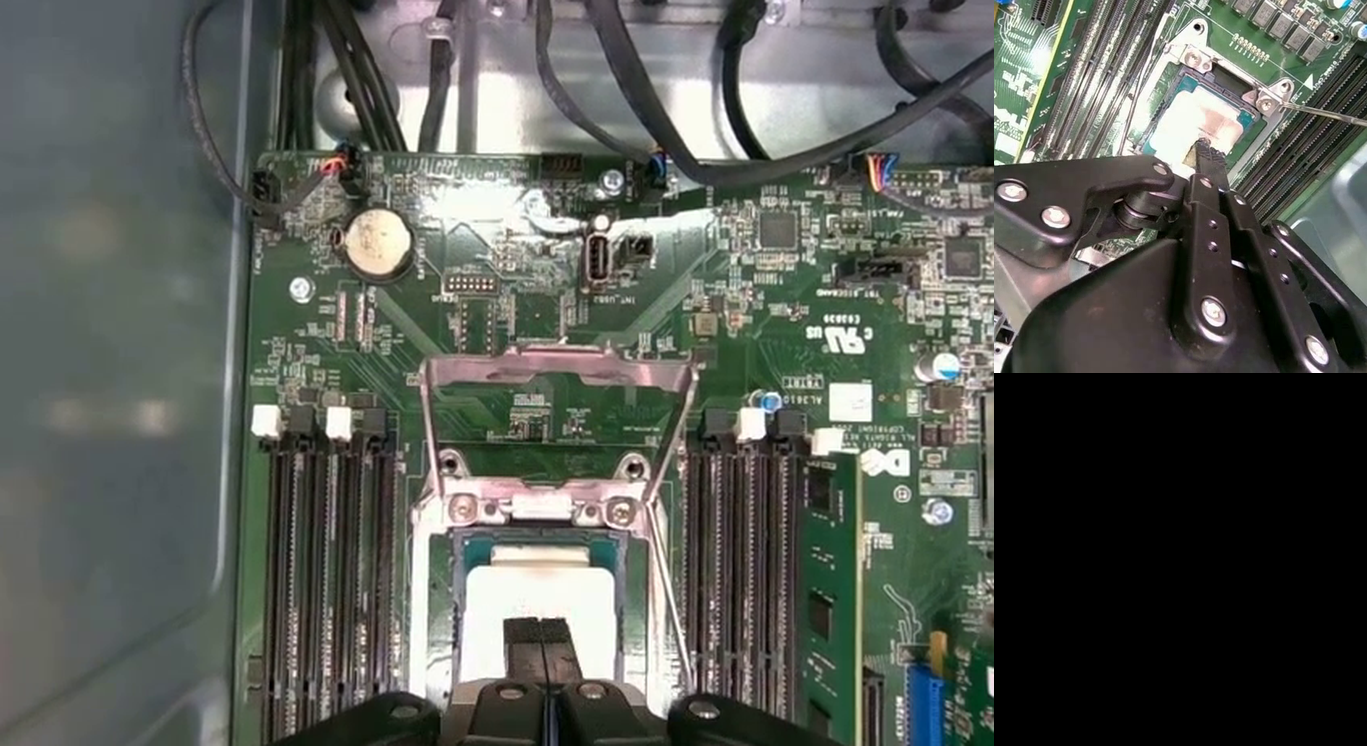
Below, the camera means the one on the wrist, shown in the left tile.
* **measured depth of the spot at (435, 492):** 18.9 centimeters
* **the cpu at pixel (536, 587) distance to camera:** 18.2 centimeters
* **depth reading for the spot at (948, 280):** 19.6 centimeters
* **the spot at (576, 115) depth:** 15.2 centimeters
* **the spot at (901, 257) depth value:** 19.5 centimeters
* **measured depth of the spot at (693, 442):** 19.1 centimeters
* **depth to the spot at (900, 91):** 21.3 centimeters
